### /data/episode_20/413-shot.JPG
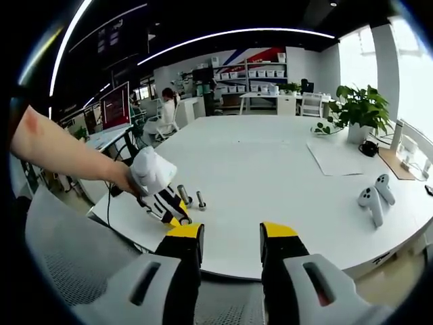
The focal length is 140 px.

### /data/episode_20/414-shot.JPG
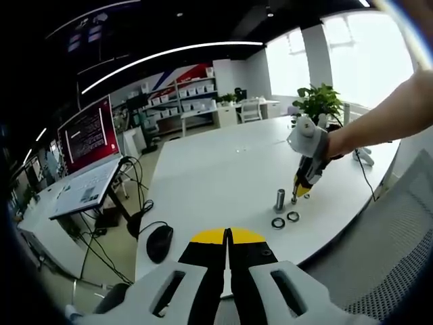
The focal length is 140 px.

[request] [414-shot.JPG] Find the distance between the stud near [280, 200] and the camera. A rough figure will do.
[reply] I'd say 340 mm.
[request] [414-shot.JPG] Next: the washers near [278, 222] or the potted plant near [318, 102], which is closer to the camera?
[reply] The nearer one is the washers.
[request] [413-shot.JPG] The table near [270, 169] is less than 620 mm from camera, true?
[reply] yep
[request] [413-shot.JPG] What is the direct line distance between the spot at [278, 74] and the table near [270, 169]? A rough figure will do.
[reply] 5223 mm or so.
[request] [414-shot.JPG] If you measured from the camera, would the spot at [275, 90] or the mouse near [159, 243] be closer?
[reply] It looks like the mouse near [159, 243] is nearer.
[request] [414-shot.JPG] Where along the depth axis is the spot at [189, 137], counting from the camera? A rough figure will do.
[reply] Estimated at 1162 mm.
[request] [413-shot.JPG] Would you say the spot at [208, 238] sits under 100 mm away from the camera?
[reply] nope
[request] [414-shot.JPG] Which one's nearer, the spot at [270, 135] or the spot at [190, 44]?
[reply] The spot at [270, 135].
